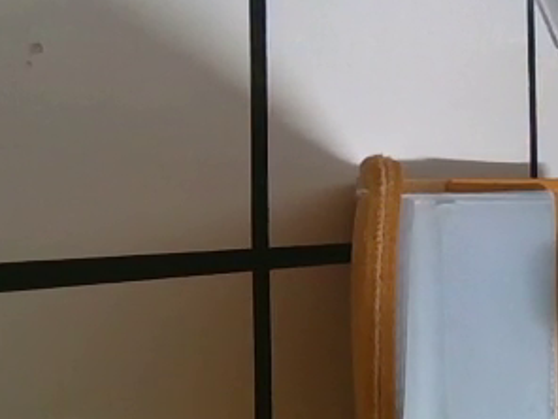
Tell me whether the card holder @ column 468, row 323 is closer to the camera than the white tiles @ column 12, row 38. Answer yes or no.
=> no
How far is pixel column 100, row 91 from where the picture was taken (centimeters)?
=> 12
From where this photo was taken, how far away is pixel column 347, row 27 (centimeters)?
=> 15
Looking at this photo, what's the depth of pixel column 108, row 378 (centimeters)?
=> 12
Is pixel column 423, row 308 less than 11 cm out from the lens? Answer yes or no.
=> no
Do you think pixel column 413, row 110 or pixel column 285, row 259 is closer to the camera?
=> pixel column 285, row 259
What's the range from the camera to pixel column 381, row 17 (centimeters)?
=> 16
